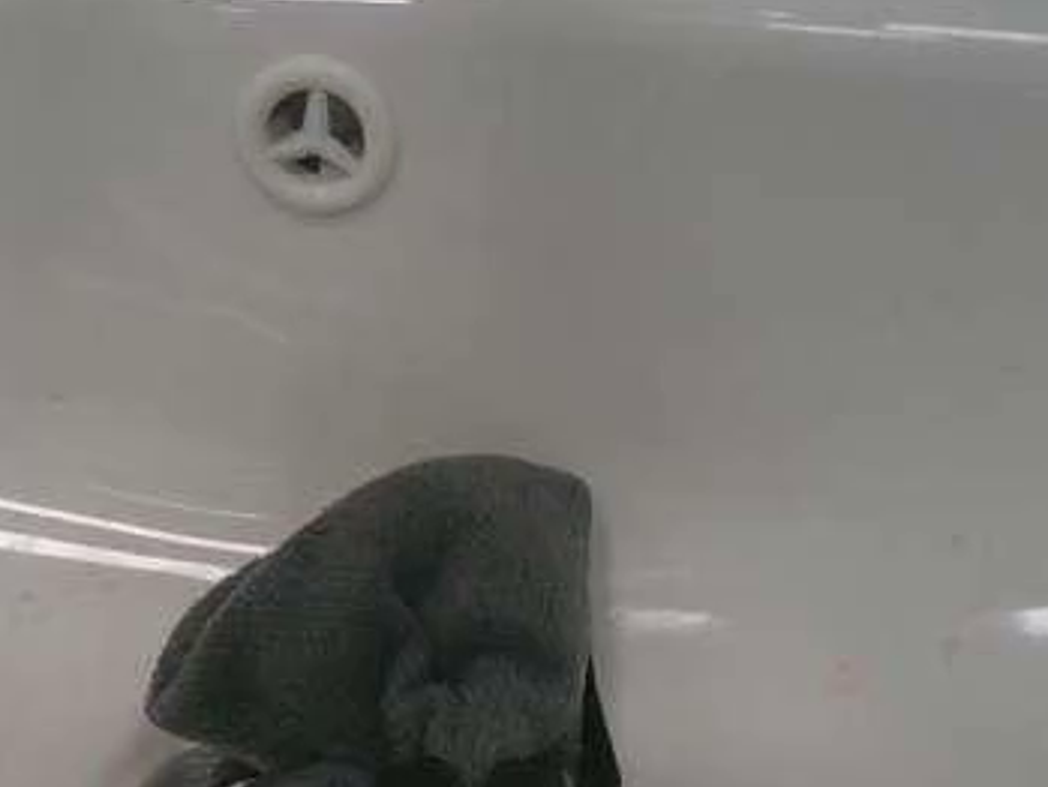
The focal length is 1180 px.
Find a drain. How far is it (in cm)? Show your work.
Position in the image: (313, 133)
Edges: (318, 58), (318, 214)
Apparent size = 214 - 58 = 156 px
Actual size ≈ 2.7 cm
Depth = focal length · actual size / apparent size = 1180 · 2.7 / 156 = 20.4 cm
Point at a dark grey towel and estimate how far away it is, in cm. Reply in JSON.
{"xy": [412, 632], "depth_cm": 20.7}
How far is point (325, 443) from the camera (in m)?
0.24
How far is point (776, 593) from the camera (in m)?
0.24
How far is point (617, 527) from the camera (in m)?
0.24
